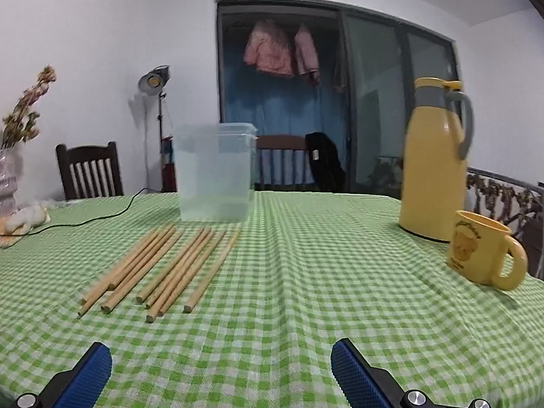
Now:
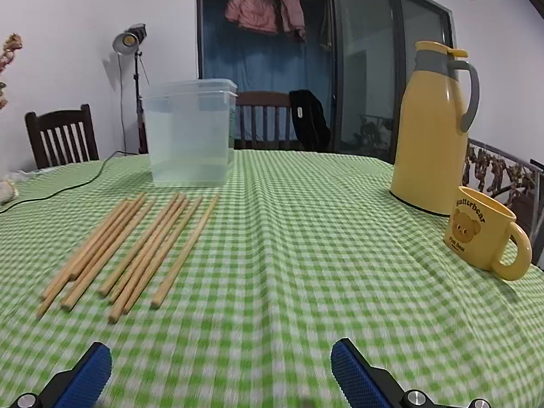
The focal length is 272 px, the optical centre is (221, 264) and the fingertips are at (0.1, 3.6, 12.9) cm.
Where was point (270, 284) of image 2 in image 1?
[286, 294]
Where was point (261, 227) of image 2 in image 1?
[279, 253]
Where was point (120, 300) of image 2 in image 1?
[156, 305]
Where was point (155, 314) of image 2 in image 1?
[188, 316]
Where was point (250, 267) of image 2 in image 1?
[269, 284]
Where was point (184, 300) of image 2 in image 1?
[212, 307]
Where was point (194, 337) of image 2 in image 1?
[221, 334]
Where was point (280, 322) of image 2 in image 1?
[295, 322]
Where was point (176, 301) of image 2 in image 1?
[206, 308]
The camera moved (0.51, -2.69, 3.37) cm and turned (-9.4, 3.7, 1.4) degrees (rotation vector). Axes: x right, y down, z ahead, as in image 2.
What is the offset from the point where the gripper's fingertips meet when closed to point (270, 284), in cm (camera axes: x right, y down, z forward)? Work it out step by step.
Match in image 1: (286, 294)
Lens distortion: small
Without the rotation = (286, 294) rotated by (9.4, -3.7, -1.4) degrees = (268, 248)
Disparity in y = 248 − 284 = -36 px
Pixels from centre = 248 − 264 = -16 px
Depth = (focal length × move down − pixels from centre × move ahead) / disparity = (272 × (-2.69) − (-16) × 3.37) / (-36) = (-731.68 − (-53.92)) / (-36) = -677.76 / (-36) = 18.8 cm
Right of the camera = (x − centre x) × depth / focal length = (270 − 221) × 18.8 / 272 = 3.4 cm
Down from the camera = (y − centre y) × depth / focal length = (284 − 264) × 18.8 / 272 = 1.4 cm
From the fingertips = (right, down, depth) − fingertips = (3.4, 1.4, 18.8) − (0.1, 3.6, 12.9) = (3.3, -2.2, 5.9) cm
Between the fingers? no
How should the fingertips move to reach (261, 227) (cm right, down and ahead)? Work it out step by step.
Match in image 1: (279, 253)
Lens distortion: small
Without the rotation = (279, 253) rotated by (9.4, -3.7, -1.4) degrees = (261, 207)
Disparity in y = 207 − 227 = -20 px
Pixels from centre = 207 − 264 = -57 px
Depth = (focal length × move down − pixels from centre × move ahead) / disparity = (272 × (-2.69) − (-57) × 3.37) / (-20) = (-731.68 − (-192.09)) / (-20) = -539.59 / (-20) = 27.0 cm
Right of the camera ≈ 4.1 cm
Down from the camera ≈ -3.8 cm
From the fingertips = (right, down, depth) − fingertips = (4.1, -3.8, 27.0) − (0.1, 3.6, 12.9) = (4.0, -7.4, 14.1) cm
Between the fingers? no
